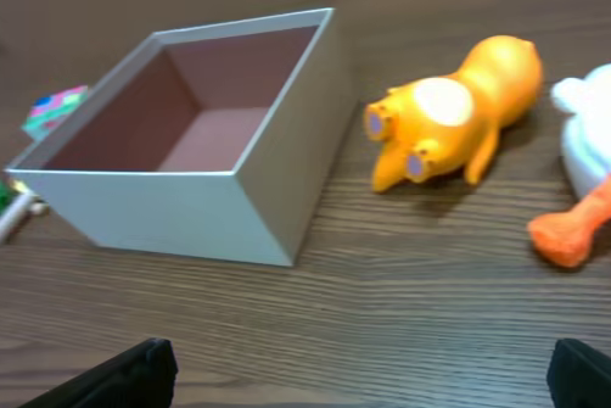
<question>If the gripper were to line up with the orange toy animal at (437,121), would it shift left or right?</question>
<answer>That's right.</answer>
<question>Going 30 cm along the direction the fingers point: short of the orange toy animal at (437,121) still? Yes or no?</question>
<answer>No</answer>
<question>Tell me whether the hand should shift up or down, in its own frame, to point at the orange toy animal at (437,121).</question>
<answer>It's up in the gripper's frame.</answer>
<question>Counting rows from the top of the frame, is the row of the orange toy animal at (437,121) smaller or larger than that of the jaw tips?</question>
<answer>The row number is smaller for the orange toy animal at (437,121).</answer>
